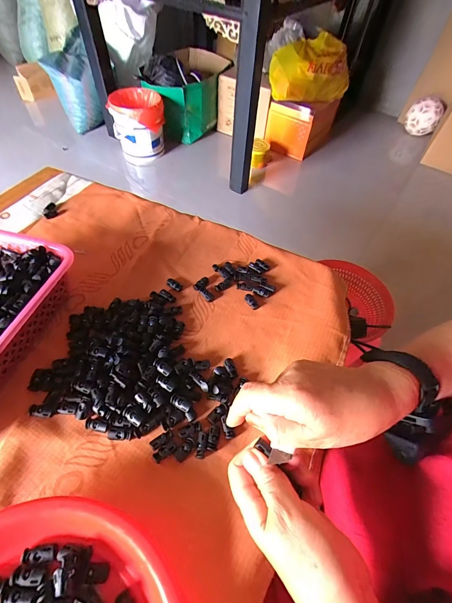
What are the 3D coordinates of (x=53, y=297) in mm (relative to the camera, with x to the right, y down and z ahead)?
(-244, -6, 410)

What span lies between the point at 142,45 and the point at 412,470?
2.133m

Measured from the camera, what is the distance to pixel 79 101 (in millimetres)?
1595

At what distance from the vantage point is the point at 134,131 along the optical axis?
143.7cm

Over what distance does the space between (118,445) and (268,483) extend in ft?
0.622

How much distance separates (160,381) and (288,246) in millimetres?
1990

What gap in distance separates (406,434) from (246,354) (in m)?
0.204

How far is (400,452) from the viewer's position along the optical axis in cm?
27.5

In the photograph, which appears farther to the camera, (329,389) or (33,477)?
(33,477)

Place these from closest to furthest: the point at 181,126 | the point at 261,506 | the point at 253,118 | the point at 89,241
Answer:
the point at 261,506, the point at 89,241, the point at 253,118, the point at 181,126

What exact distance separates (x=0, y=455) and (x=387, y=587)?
0.390m

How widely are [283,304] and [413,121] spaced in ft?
7.716

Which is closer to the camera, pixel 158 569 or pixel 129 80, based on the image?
pixel 158 569

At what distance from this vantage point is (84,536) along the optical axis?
10.66 inches

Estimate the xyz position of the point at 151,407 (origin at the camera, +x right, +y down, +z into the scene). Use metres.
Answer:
(-0.089, 0.126, 0.345)

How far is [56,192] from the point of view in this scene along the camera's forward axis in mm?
605

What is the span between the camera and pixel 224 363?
0.395m

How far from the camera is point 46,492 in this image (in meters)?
0.309

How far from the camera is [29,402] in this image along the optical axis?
0.357m

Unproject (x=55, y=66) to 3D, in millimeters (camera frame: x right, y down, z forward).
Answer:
(-876, -1210, 1498)

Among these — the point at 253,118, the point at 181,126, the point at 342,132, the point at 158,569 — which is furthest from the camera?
the point at 342,132

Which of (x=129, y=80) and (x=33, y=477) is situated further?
(x=129, y=80)

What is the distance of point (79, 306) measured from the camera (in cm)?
44.7
